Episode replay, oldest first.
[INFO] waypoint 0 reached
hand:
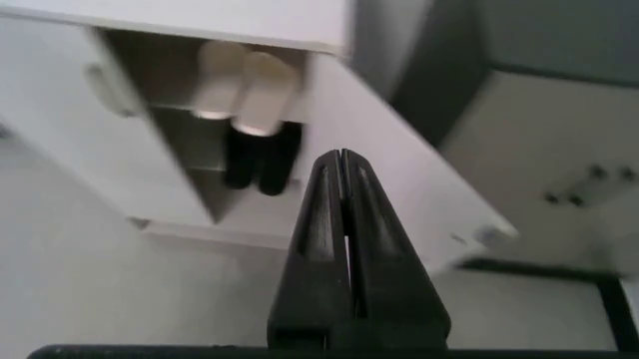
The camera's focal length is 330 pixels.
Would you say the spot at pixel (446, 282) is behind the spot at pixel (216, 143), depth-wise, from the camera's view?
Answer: Yes
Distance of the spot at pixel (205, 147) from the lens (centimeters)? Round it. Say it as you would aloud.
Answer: Seventy-four centimetres
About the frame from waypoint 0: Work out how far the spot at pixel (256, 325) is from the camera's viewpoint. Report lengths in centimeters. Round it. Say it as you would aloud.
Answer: Eighty-nine centimetres
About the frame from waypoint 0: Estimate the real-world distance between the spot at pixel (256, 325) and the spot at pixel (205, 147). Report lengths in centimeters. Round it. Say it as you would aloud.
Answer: Fifty-one centimetres
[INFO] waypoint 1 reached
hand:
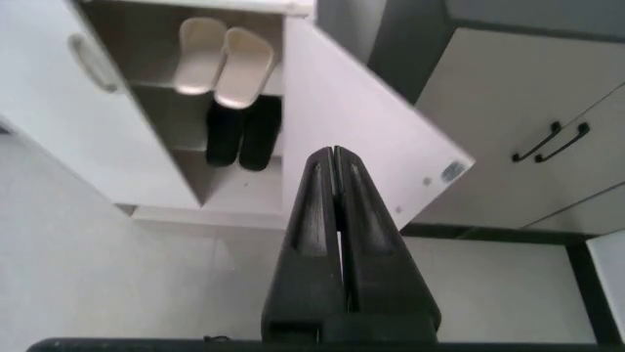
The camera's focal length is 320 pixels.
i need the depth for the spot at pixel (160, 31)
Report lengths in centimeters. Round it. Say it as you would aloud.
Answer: Fifty-nine centimetres
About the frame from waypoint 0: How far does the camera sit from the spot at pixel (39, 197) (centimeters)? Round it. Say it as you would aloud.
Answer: One hundred centimetres
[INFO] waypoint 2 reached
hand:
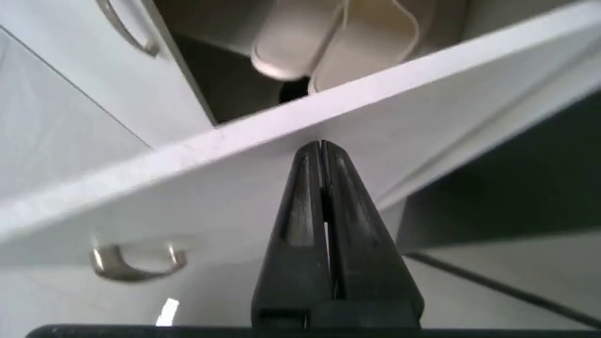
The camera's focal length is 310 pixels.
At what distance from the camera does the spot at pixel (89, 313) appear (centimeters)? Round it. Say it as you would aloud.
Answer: Eighty-seven centimetres
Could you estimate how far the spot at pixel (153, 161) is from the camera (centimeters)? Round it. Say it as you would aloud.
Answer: Fourteen centimetres
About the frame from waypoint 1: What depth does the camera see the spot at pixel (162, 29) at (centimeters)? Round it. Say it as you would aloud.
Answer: Fifty-nine centimetres
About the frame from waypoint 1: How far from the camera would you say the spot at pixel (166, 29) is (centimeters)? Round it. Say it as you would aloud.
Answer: Fifty-nine centimetres
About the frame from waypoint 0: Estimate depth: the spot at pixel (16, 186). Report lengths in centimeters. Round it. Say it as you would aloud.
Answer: One hundred two centimetres
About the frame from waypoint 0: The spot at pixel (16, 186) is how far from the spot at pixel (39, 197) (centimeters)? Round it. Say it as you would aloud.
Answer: Nine centimetres
